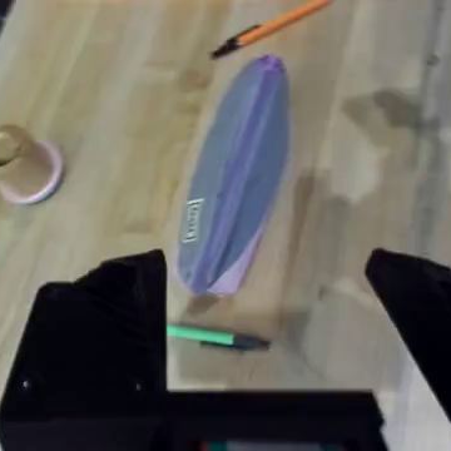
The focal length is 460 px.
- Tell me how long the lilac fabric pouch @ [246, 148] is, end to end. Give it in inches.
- 9 inches
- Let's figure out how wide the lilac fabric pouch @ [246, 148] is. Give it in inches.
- 3 inches
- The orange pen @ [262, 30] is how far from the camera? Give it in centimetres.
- 52 centimetres
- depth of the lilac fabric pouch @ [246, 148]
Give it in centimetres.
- 39 centimetres
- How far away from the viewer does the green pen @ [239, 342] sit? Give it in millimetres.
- 422 millimetres
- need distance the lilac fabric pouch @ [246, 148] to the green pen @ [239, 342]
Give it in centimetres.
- 18 centimetres
